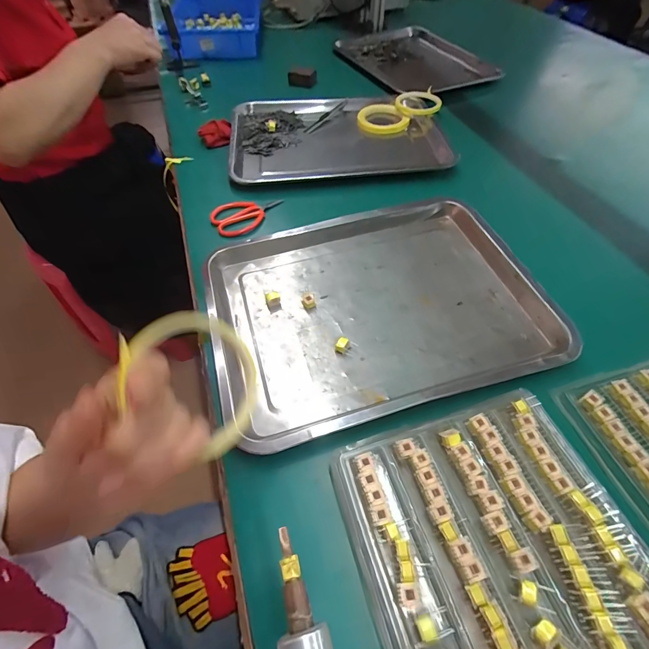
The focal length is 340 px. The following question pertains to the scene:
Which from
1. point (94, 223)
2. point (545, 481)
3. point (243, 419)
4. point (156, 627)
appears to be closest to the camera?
point (243, 419)

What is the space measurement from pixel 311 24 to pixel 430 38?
34.0cm

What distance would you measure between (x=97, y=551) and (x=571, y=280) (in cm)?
98.3

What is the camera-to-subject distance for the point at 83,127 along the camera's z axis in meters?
0.709

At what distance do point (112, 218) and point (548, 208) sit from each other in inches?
36.03

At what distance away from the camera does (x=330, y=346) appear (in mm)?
391

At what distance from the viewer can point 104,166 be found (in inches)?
27.33

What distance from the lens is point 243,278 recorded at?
0.450 metres

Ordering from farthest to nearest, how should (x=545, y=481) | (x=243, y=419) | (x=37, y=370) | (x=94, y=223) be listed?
(x=37, y=370), (x=94, y=223), (x=545, y=481), (x=243, y=419)

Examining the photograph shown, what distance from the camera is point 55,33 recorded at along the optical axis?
0.624 m

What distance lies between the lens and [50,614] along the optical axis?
262 millimetres

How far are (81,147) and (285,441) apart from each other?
779 millimetres

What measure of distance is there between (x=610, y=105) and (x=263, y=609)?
112.5 centimetres

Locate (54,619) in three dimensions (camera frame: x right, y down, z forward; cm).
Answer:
(-20.7, 22.6, 26.4)

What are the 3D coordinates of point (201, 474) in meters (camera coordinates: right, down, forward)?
(-0.198, 0.240, 0.553)

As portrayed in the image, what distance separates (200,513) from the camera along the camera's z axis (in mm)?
455

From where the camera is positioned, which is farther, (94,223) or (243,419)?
(94,223)

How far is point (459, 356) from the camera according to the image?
38.6cm

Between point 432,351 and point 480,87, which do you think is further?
point 480,87

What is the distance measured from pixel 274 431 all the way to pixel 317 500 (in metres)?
0.072

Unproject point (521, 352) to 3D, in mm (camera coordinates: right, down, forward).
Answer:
(222, 32, 387)

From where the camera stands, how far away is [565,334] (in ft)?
1.270

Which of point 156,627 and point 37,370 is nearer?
point 156,627
